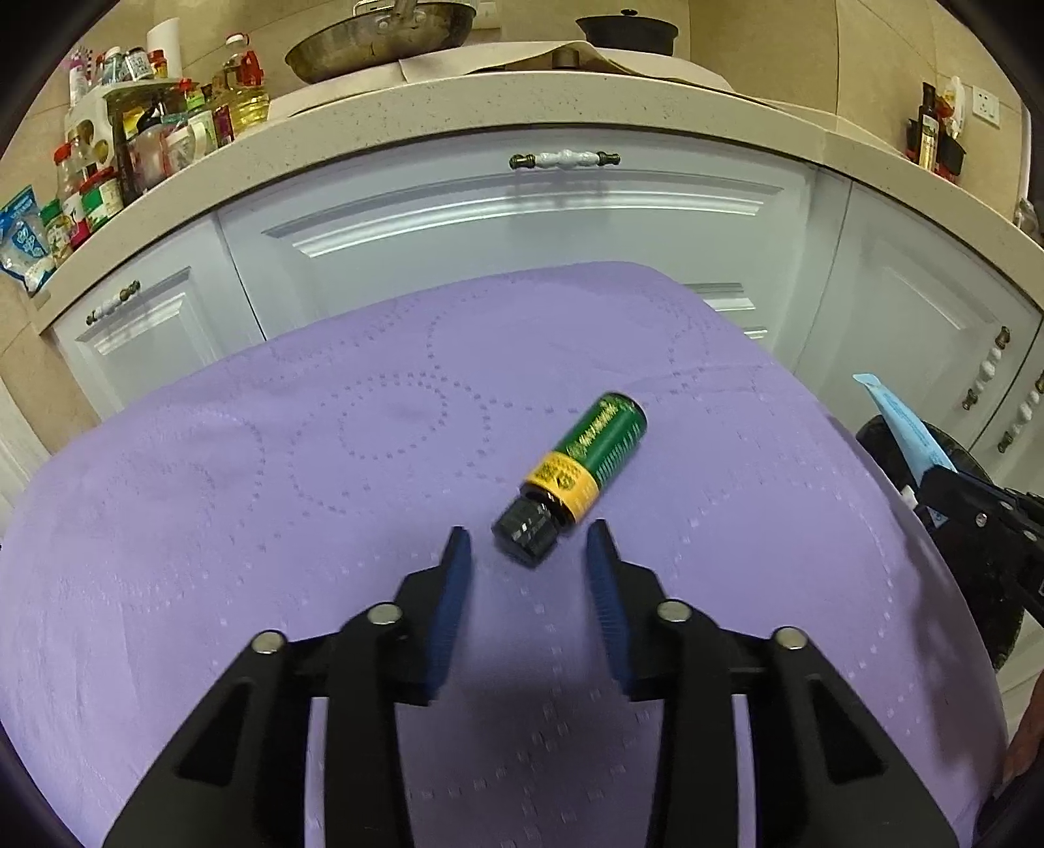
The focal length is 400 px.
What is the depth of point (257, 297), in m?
0.385
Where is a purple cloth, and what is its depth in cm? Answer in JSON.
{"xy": [260, 522], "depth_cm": 15.0}
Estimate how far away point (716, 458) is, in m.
0.160
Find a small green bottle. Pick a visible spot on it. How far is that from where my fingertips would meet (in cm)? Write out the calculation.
Where the fingertips would meet: pixel (527, 542), depth ≈ 13.1 cm
Small green bottle: pixel (580, 470), depth ≈ 13.4 cm
Forward = object depth - fingertip depth = 13.4 - 13.1 = 0.3 cm
Right of the fingertips ≈ 1.8 cm
Down from the fingertips ≈ -2.4 cm
Total distance = √(forward² + right² + down²) = √(0.3² + 1.8² + (-2.4)²) = 3.0 cm
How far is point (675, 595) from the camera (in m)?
0.120
